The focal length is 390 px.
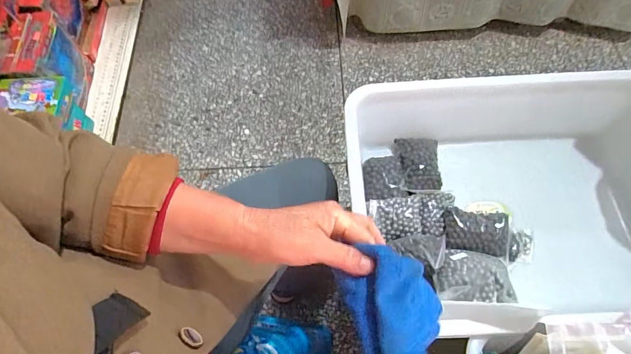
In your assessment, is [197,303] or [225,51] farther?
[225,51]

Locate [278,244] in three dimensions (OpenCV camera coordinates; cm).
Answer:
(-3.2, 5.8, 33.8)

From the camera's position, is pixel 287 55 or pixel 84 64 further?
pixel 287 55

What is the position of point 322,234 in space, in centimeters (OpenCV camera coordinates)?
(0.7, 5.1, 34.8)

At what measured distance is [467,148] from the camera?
0.677m

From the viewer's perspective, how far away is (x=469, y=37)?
145.4 cm

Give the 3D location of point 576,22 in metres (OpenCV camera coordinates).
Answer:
(0.968, -0.575, 1.450)

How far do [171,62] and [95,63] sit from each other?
0.263 meters

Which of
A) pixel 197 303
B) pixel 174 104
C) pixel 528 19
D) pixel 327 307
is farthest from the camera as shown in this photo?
pixel 528 19

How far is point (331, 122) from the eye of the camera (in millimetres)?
1235

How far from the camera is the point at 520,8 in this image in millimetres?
1352

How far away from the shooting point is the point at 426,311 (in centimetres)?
34.4

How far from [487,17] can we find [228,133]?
0.972 m

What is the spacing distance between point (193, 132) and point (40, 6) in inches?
19.35

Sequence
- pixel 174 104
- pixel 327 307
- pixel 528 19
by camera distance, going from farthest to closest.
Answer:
pixel 528 19, pixel 174 104, pixel 327 307

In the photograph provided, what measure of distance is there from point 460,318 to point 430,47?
3.991 ft

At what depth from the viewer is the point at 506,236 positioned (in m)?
0.581

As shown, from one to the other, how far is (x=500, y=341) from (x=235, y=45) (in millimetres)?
1258

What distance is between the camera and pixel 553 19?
142.8cm

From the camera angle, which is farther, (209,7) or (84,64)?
(209,7)

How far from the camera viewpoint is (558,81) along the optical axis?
0.597 meters

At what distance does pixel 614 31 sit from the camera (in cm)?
147.5

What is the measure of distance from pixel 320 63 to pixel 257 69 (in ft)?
0.721
